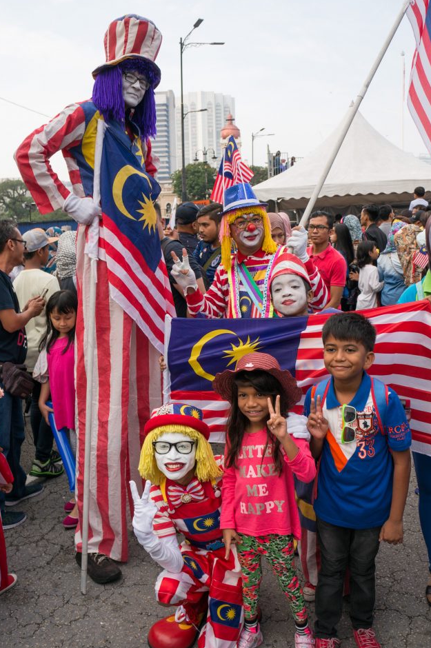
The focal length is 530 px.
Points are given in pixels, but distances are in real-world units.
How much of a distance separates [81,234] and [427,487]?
2356 mm

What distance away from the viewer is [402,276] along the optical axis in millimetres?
6510

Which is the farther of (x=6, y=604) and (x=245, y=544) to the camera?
(x=6, y=604)

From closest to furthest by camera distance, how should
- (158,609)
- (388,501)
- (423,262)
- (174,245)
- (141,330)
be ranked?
(388,501) < (158,609) < (141,330) < (174,245) < (423,262)

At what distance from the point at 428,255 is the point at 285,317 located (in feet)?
2.54

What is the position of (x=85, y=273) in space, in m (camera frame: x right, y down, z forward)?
(-0.76, -0.30, 3.16)

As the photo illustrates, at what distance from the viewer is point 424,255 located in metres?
5.21

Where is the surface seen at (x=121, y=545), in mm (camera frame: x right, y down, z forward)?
(-563, 1320, 3161)

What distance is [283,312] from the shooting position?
294 cm

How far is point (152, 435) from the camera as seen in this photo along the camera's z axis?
8.00ft

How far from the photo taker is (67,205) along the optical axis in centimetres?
300

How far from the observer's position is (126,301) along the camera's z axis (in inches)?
122

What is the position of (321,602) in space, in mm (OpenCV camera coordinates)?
(477, 1251, 2377)

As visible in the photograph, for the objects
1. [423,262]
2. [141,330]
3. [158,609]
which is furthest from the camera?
[423,262]

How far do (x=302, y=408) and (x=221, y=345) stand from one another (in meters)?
0.55

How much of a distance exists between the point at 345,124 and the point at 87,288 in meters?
1.89

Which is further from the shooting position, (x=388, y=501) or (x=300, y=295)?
(x=300, y=295)

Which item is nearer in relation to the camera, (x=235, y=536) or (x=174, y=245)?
(x=235, y=536)

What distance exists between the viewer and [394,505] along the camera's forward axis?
230 cm

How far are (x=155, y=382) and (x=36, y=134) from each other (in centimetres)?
164

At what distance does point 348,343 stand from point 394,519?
80 cm

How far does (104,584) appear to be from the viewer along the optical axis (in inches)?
118

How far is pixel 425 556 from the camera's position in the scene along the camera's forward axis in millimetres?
3105
